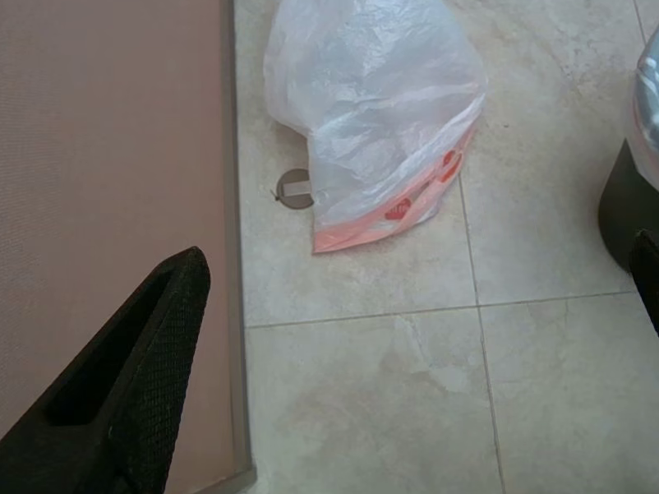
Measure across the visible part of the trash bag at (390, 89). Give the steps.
True span ≈ 26.2 cm
Opposite edges: (285, 124), (480, 61)
Span in pixels = √((480 − 285)² + (124 − 61)²) = 205 px
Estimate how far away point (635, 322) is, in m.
0.686
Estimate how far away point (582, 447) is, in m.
0.644
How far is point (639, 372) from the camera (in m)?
0.670
